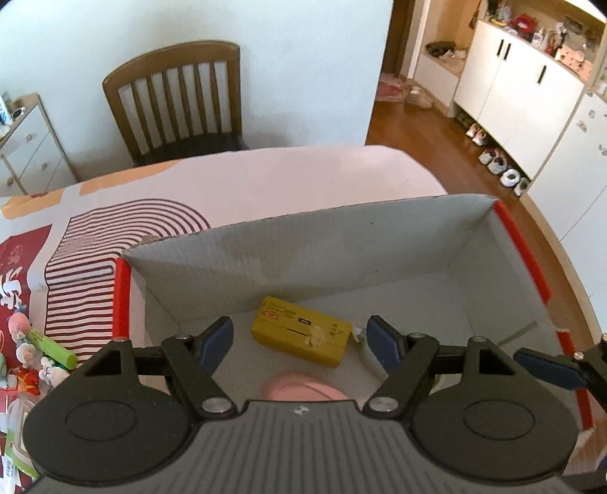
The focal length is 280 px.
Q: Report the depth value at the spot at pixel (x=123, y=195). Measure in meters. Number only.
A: 0.319
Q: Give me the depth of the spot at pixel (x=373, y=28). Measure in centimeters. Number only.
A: 75.1
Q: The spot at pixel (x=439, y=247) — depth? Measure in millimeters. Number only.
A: 235
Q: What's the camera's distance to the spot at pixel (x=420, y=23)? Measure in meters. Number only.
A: 1.801
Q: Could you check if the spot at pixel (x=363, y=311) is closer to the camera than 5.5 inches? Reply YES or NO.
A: NO.
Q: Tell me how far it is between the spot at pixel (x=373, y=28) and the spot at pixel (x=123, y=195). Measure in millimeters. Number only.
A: 976
